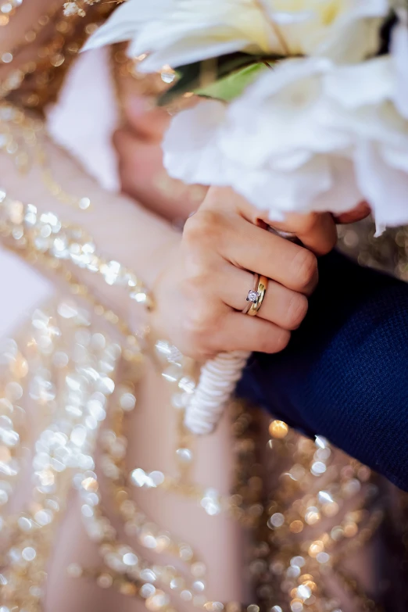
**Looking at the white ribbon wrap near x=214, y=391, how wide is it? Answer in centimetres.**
about 1.9 cm

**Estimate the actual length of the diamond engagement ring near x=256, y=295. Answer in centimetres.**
about 2.0 cm

